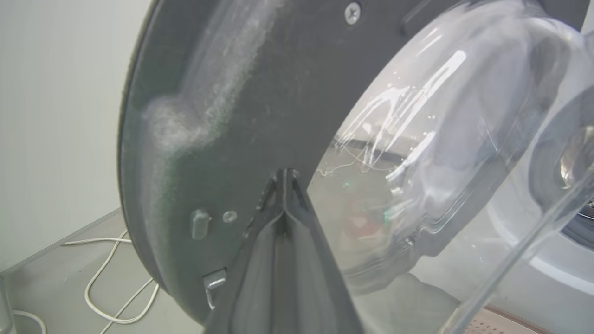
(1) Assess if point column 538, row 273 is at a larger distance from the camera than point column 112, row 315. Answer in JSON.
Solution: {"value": false}
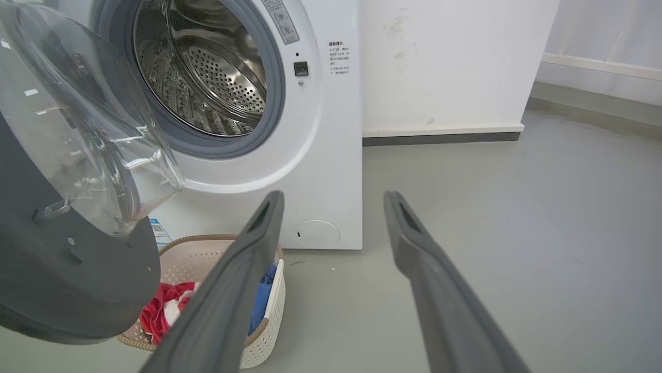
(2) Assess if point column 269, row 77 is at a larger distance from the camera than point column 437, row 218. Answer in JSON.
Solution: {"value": false}
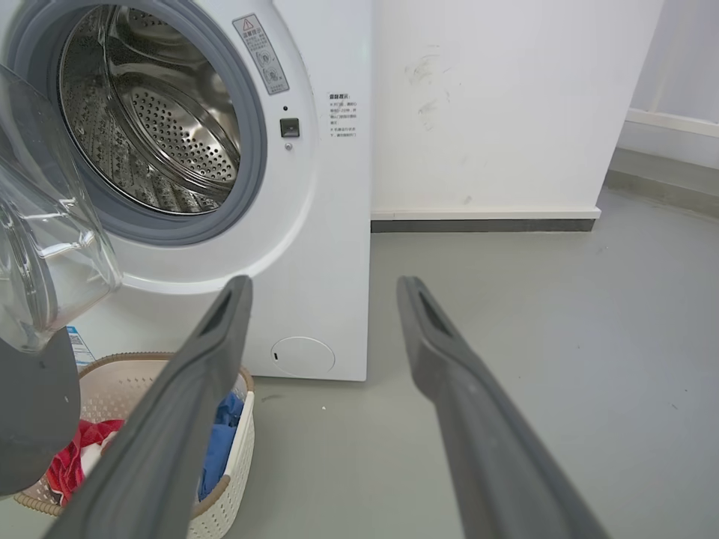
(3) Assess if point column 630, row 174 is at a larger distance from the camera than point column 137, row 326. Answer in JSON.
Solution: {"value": true}
